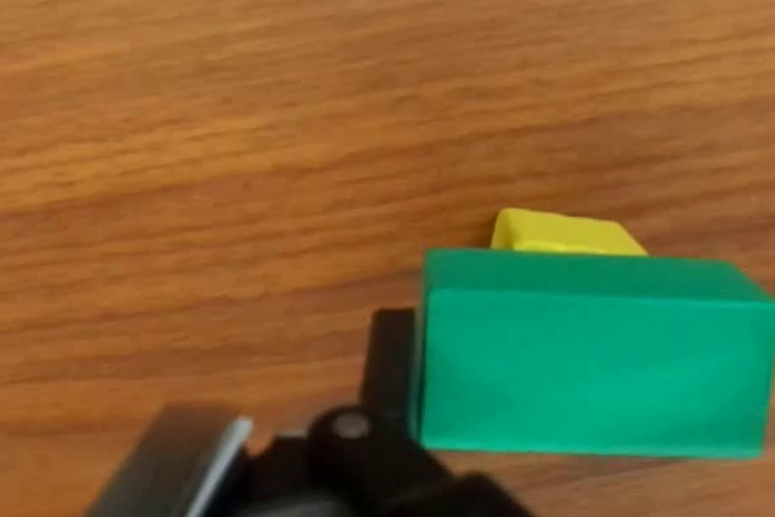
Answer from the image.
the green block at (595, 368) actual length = 2 in
